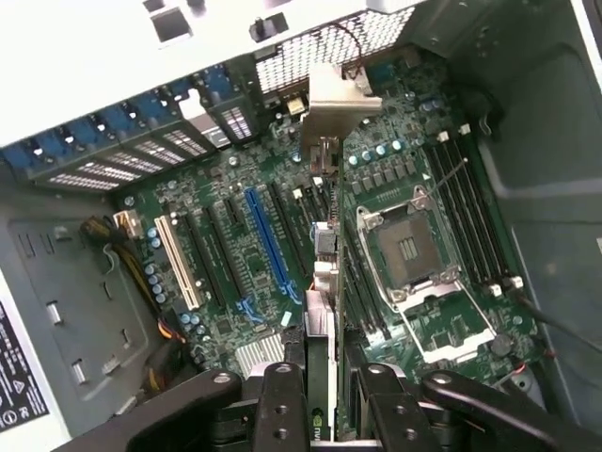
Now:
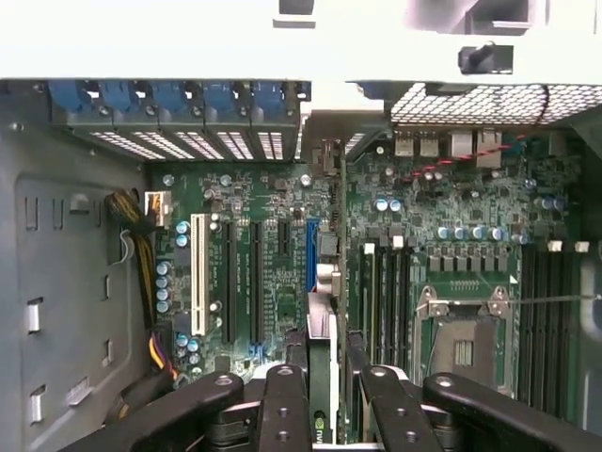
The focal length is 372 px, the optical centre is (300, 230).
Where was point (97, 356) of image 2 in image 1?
[118, 342]
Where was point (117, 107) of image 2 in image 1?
[57, 154]
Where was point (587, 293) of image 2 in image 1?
[489, 164]
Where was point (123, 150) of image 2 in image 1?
[82, 188]
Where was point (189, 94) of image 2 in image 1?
[101, 127]
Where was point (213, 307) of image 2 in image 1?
[198, 284]
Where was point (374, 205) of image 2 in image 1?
[293, 160]
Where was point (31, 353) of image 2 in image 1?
[62, 337]
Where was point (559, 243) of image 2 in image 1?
[445, 133]
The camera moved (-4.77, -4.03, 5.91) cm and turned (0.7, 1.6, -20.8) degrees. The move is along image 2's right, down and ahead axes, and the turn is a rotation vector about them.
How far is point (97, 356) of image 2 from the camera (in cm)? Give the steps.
Same point in image 1: (118, 342)
Lens distortion: small
Without the rotation = (118, 342) rotated by (-0.7, -1.6, 20.8) degrees = (75, 273)
Parallax in y = 273 - 356 = -83 px
Pixels from centre = 273 - 230 = 43 px
Depth = (focal length * move down - pixels from centre * move ahead) / parallax = (372 * (-4.03) - 43 * 5.91) / (-83) = (-1499.16 - 254.13) / (-83) = -1753.29 / (-83) = 21.1 cm
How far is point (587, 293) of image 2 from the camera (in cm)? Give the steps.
Same point in image 1: (489, 164)
Lens distortion: small
Without the rotation = (489, 164) rotated by (-0.7, -1.6, 20.8) degrees = (486, 238)
Parallax in x = 486 - 587 = -101 px
Pixels from centre = 486 - 300 = 186 px
Depth = (focal length * move right - pixels from centre * move ahead) / parallax = (372 * (-4.77) - 186 * 5.91) / (-101) = (-1774.44 - 1099.26) / (-101) = -2873.7 / (-101) = 28.5 cm
